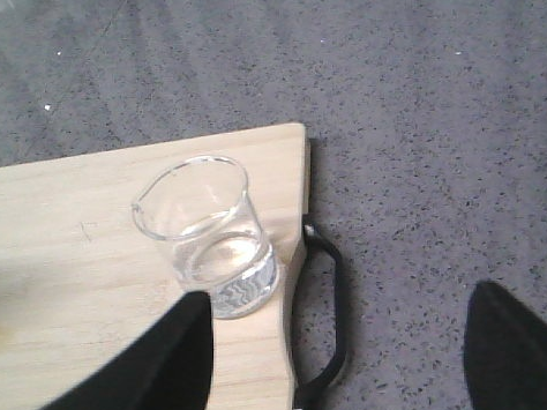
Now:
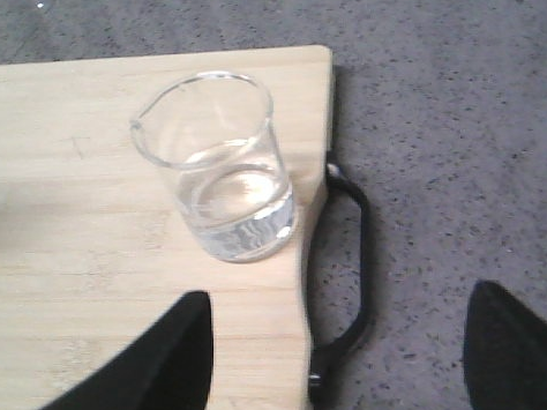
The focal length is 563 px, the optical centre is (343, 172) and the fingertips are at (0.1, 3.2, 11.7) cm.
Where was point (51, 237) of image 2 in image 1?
[65, 313]
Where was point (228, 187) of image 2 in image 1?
[217, 253]
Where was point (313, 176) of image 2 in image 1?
[292, 237]
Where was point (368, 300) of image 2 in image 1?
[345, 341]
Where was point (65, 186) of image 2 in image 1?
[76, 267]
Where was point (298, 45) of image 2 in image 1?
[277, 123]
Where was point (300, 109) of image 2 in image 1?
[279, 179]
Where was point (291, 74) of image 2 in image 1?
[271, 150]
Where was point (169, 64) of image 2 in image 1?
[163, 150]
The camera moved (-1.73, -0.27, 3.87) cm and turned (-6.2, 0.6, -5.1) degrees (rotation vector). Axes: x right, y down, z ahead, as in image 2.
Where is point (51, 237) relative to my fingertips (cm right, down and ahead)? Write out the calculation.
Same point in image 1: (65, 313)
Lens distortion: small, but there's too little parallax to triangulate reliably
Depth by eye ≈ 24.5 cm
Right of the camera = (x - centre x) * depth / focal length = (51 - 343) * 24.5 / 563 = -12.7 cm
Down from the camera = (y - centre y) * depth / focal length = (237 - 172) * 24.5 / 563 = 2.8 cm
From the fingertips = (right, down, depth) - fingertips = (-12.7, 2.8, 24.5) - (0.1, 3.2, 11.7) = (-12.8, -0.4, 12.8) cm
Is that point where the fingertips would close? no
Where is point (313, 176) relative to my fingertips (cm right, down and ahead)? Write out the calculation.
Same point in image 1: (292, 237)
Lens distortion: small
With the camera's turn undone = (292, 237) rotated by (6.2, -0.6, 5.1) degrees = (284, 171)
Shift in x = 284 - 313 = -29 px
Pixels from centre = 284 - 343 = -59 px
Depth = (focal length * move right - pixels from centre * move ahead) / shift = (563 * (-1.73) - (-59) * 3.87) / (-29) = (-973.99 - (-228.33)) / (-29) = -745.66 / (-29) = 25.7 cm
Right of the camera = (x - centre x) * depth / focal length = (313 - 343) * 25.7 / 563 = -1.4 cm
Down from the camera = (y - centre y) * depth / focal length = (176 - 172) * 25.7 / 563 = 0.2 cm
From the fingertips = (right, down, depth) - fingertips = (-1.4, 0.2, 25.7) - (0.1, 3.2, 11.7) = (-1.5, -3.0, 14.0) cm
Is that point where the fingertips would close? no
